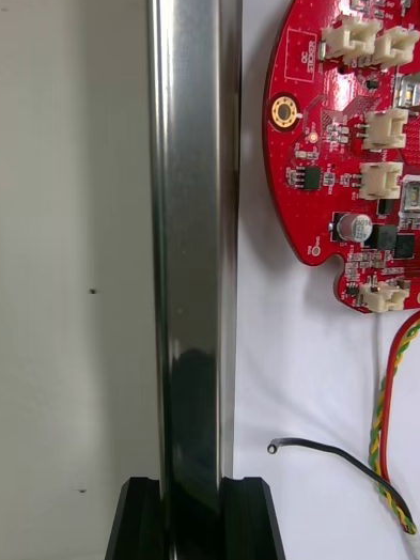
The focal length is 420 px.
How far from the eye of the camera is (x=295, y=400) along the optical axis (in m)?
0.146

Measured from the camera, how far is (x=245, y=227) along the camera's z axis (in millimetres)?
130

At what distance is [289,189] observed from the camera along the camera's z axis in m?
0.122

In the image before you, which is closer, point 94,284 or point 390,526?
point 94,284

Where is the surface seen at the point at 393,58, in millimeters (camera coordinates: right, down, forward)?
(52, -62, 120)

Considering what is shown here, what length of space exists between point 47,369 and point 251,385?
6.5 centimetres

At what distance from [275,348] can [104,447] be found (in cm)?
6.4

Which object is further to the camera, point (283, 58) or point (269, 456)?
point (269, 456)

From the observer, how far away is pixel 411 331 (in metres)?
0.151

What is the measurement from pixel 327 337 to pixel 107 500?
92 millimetres

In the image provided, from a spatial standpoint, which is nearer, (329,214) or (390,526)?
(329,214)

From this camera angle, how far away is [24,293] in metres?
0.119

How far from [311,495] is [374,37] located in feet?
0.501

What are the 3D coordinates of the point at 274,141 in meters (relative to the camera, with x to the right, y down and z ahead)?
(0.018, -0.038, 0.118)

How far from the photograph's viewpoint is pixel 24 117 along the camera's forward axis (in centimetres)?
11.0

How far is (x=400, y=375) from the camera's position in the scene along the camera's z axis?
154mm

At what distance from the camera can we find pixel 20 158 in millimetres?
112
